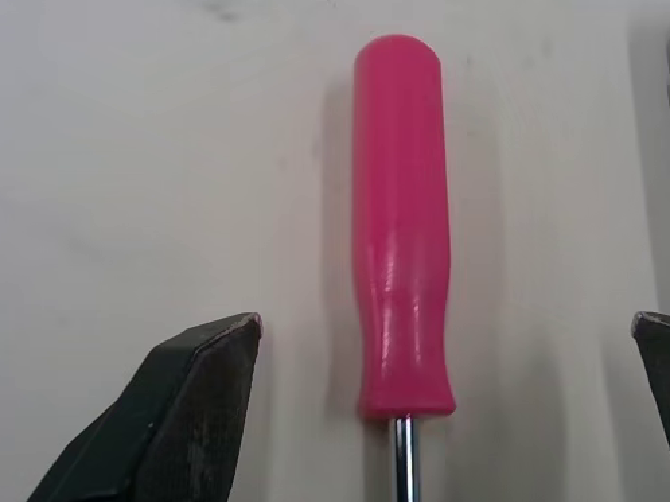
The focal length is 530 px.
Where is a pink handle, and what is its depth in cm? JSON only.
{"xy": [400, 178], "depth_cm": 10.8}
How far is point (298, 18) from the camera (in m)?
0.139
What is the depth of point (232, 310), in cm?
10.9
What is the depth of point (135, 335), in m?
0.103
